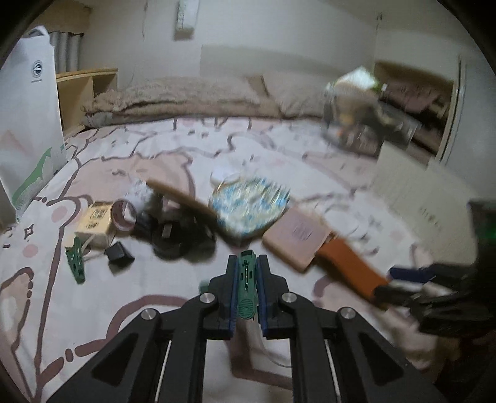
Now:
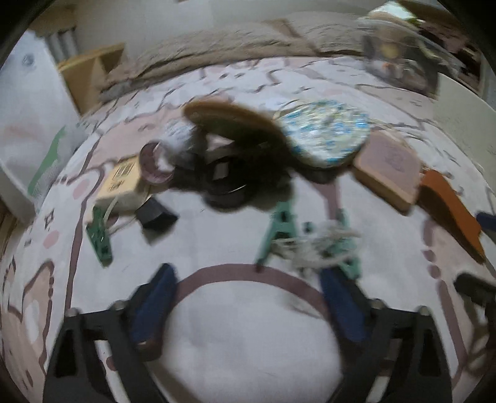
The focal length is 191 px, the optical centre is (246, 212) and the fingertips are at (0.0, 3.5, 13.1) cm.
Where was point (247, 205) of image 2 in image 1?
[181, 258]
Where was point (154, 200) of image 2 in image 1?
[120, 244]
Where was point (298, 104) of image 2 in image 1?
[238, 178]
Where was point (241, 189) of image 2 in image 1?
[178, 247]
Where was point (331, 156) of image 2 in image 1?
[245, 230]
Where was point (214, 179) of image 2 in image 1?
[161, 237]
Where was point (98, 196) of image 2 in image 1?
[77, 229]
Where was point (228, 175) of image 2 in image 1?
[170, 236]
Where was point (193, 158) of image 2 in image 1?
[149, 219]
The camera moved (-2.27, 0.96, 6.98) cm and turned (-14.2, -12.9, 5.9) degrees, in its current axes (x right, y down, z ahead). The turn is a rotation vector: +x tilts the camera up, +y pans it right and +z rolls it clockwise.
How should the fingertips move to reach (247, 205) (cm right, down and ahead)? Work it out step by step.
Match in image 1: (181, 258)
Lens distortion: too large to triangulate
Estimated depth ≈ 15.0 cm
Right of the camera = (x - centre x) × depth / focal length = (247 - 246) × 15.0 / 191 = 0.1 cm
Down from the camera = (y - centre y) × depth / focal length = (205 - 212) × 15.0 / 191 = -0.5 cm
Offset = (right, down, depth) - fingertips = (0.1, -0.5, 15.0) - (0.0, 3.5, 13.1) = (0.1, -4.0, 1.9) cm
Between the fingers? no
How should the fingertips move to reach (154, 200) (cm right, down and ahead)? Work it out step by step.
Match in image 1: (120, 244)
Lens distortion: too large to triangulate
Estimated depth ≈ 14.1 cm
Right of the camera ≈ -7.4 cm
Down from the camera ≈ -1.0 cm
Offset = (right, down, depth) - fingertips = (-7.4, -1.0, 14.1) - (0.0, 3.5, 13.1) = (-7.4, -4.5, 1.0) cm
Between the fingers? no
